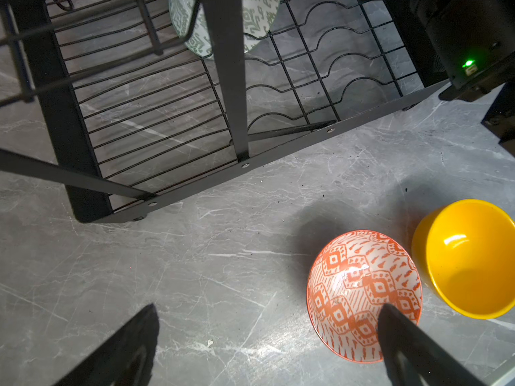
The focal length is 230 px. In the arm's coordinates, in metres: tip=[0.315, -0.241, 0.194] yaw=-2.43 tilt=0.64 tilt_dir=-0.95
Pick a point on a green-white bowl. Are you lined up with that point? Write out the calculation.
Green-white bowl: at (258, 11)
Where the gripper would land, going straight down: (257, 260)
Offset right in the picture ≈ -0.002 m
Offset up in the picture ≈ 0.271 m
Picture right, in the arm's axes = (cos(yaw), sin(yaw)) = (cos(-2.43), sin(-2.43)) = (-0.757, -0.653)
Picture up, in the arm's axes = (-sin(yaw), cos(yaw)) = (0.653, -0.757)
Move = offset right × picture right + offset up × picture up = -0.002 × (-0.757, -0.653) + 0.271 × (0.653, -0.757) = (0.178, -0.204) m
Goal = tip + move = (0.315, -0.241) + (0.178, -0.204) = (0.493, -0.445) m
Length of the move = √(0.178² + (-0.204)²) = 0.271 m
Lined up (within 0.02 m)? 0.271 ≥ 0.02, so no
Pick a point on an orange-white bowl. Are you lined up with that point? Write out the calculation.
Orange-white bowl: at (357, 281)
Where the gripper would land, going straight down: (257, 260)
Offset right in the picture ≈ 0.117 m
Offset up in the picture ≈ -0.023 m
Picture right, in the arm's axes = (cos(yaw), sin(yaw)) = (cos(-2.43), sin(-2.43)) = (-0.757, -0.653)
Picture up, in the arm's axes = (-sin(yaw), cos(yaw)) = (0.653, -0.757)
Move = offset right × picture right + offset up × picture up = 0.117 × (-0.757, -0.653) + (-0.023) × (0.653, -0.757) = (-0.104, -0.059) m
Goal = tip + move = (0.315, -0.241) + (-0.104, -0.059) = (0.211, -0.300) m
Length of the move = √((-0.104)² + (-0.059)²) = 0.120 m
Lined up (within 0.02 m)? 0.120 ≥ 0.02, so no
